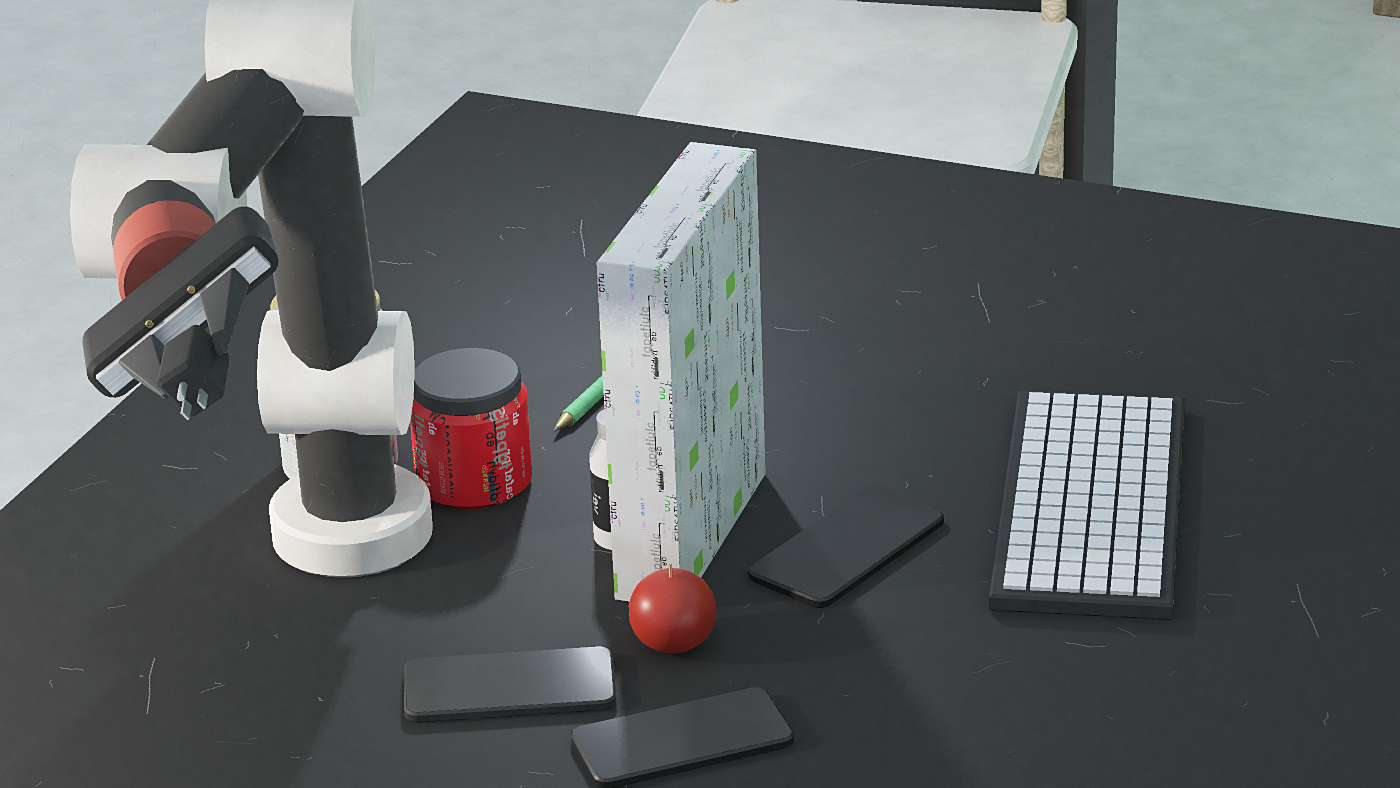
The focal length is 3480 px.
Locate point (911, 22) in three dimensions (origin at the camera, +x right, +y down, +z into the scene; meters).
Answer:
(0.241, -0.423, 3.959)

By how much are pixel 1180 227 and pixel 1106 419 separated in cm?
36.9

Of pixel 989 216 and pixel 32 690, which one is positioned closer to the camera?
pixel 32 690

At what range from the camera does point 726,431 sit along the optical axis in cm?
255.2

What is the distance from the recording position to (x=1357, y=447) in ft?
8.765

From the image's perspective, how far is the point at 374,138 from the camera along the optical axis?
4823 millimetres

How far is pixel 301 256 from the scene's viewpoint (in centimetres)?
243.0

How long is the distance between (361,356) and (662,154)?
2.408 feet

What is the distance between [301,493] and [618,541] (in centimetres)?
25.4

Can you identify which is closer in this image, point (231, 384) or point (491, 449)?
point (491, 449)

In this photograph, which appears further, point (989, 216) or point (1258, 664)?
point (989, 216)

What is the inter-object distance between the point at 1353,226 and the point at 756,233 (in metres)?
0.681

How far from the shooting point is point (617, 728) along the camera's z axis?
7.753 ft

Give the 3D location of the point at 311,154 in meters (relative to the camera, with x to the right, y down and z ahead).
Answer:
(-0.265, -0.164, 2.377)

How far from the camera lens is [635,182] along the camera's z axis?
3120 mm

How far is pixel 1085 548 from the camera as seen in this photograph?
2532 mm

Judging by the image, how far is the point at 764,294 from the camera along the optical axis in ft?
9.593
